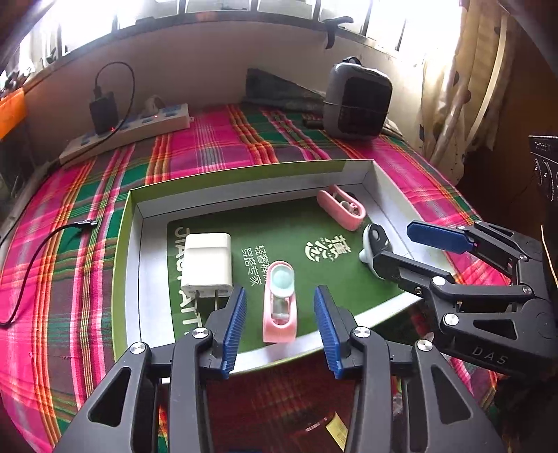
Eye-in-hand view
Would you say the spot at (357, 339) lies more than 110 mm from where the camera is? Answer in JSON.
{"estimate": false}

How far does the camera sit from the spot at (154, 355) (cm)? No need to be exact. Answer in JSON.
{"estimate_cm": 7}

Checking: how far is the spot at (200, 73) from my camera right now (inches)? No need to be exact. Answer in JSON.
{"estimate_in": 12}

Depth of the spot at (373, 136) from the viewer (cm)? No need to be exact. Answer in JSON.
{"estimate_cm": 33}

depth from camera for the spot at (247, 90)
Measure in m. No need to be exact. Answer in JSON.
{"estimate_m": 0.37}

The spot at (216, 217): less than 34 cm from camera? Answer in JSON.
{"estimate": true}

